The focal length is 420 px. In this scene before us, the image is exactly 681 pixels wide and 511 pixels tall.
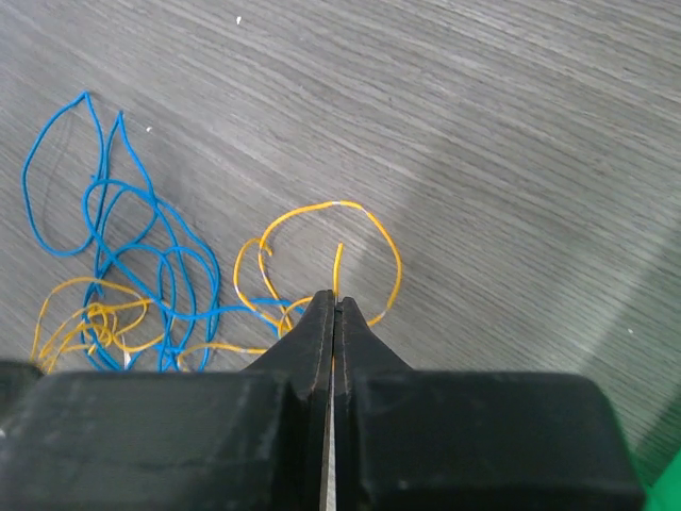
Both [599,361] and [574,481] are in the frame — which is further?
[599,361]

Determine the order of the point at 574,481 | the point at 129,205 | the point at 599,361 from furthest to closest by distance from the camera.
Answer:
1. the point at 129,205
2. the point at 599,361
3. the point at 574,481

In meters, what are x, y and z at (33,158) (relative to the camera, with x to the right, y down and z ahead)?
(-0.183, -0.058, 0.245)

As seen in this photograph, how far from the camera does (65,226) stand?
239 mm

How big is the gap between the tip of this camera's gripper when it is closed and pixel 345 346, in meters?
0.053

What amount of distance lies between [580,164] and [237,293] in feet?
0.521

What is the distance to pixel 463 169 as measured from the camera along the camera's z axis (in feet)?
0.560

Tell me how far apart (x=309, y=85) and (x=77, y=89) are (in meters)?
0.142

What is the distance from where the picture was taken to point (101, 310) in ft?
0.762

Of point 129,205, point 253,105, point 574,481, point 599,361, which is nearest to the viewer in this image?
point 574,481

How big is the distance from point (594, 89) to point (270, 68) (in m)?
0.137

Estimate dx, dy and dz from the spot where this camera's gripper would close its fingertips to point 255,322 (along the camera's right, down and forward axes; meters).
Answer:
(-0.039, 0.015, 0.053)

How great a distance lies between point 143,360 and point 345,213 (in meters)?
0.138

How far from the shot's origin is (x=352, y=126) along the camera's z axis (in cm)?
18.4

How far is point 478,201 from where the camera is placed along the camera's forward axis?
0.556 ft

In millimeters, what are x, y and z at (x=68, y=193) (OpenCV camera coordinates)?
(-157, -35, 237)

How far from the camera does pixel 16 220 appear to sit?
0.823 ft

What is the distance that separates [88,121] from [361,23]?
160 mm

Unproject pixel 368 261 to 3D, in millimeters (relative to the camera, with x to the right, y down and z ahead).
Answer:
(12, 3, 184)

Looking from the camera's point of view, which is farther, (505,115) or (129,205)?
(129,205)

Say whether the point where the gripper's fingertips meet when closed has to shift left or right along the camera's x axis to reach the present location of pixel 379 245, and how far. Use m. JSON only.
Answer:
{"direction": "right", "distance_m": 0.019}

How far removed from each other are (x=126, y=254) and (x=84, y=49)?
0.385 ft

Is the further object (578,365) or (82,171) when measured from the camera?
(82,171)

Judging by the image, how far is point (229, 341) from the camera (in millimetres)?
208

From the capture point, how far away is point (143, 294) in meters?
0.223

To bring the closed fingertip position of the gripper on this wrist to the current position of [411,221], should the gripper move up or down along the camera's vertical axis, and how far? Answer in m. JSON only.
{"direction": "up", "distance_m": 0.032}

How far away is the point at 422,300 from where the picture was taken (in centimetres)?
17.8
